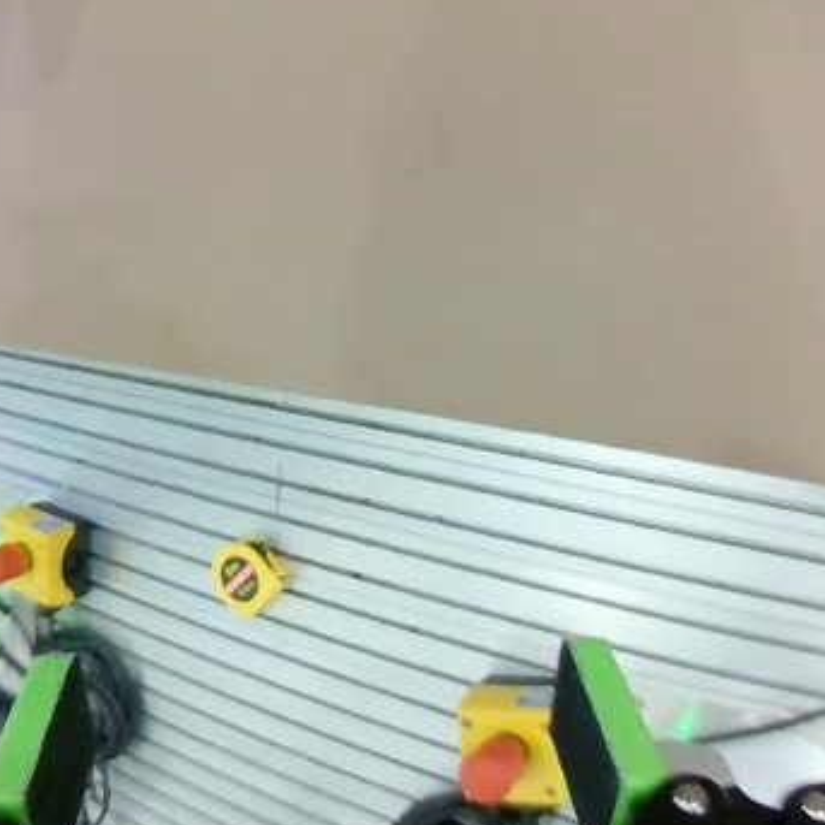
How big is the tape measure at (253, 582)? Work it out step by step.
Actual span ≈ 6.0 cm
Opposite edges: (221, 550), (272, 601)
Span in pixels = √((272 − 221)² + (601 − 550)²) = 72 px
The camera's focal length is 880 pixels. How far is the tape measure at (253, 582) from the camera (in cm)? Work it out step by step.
Depth = focal length × actual span / span in pixels = 880 × 6.0 / 72 = 73.3 cm
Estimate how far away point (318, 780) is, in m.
0.727
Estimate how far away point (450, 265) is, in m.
0.446
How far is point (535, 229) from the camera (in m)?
0.418
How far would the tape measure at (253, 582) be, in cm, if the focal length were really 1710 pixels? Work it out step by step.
Depth = focal length × actual span / span in pixels = 1710 × 6.0 / 72 = 142.5 cm
